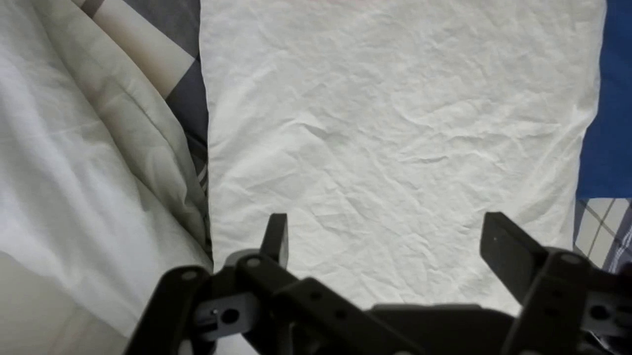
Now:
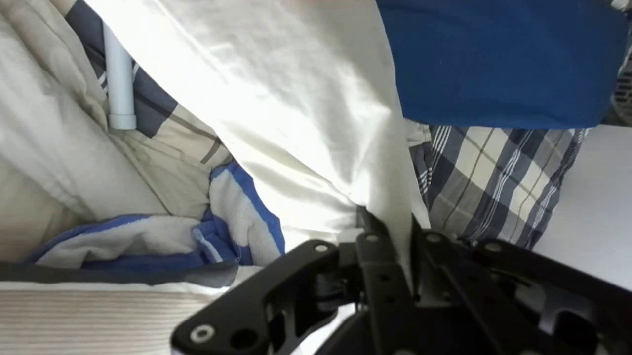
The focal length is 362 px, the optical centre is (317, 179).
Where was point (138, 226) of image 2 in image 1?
out of view
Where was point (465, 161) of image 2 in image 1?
[587, 239]
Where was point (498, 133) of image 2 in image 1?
[622, 204]
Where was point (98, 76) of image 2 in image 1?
[197, 172]
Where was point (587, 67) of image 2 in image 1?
out of view
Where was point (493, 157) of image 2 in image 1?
[615, 231]
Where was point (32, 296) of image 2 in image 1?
out of view
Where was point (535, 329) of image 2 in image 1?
on the gripper
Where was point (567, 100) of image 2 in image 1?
out of view
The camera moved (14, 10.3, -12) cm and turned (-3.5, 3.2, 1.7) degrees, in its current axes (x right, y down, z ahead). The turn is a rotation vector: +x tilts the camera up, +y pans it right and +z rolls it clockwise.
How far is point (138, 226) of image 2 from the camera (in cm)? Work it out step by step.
Same point in image 1: out of view, so can't triangulate
Depth by eye ≈ 46.5 cm
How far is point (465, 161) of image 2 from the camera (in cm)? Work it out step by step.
Same point in image 1: (587, 239)
Lens distortion: small
With the camera's turn undone = (587, 239) rotated by (3.5, -3.2, -1.7) degrees = (556, 207)
Disparity in x = 556 - 465 = 91 px
Pixels from centre = 556 - 317 = 239 px
Depth = (focal length × move right - pixels from centre × move ahead) / disparity = (362 × 14 - 239 × (-12)) / 91 = (5068 - (-2868)) / 91 = 7936 / 91 = 87.2 cm
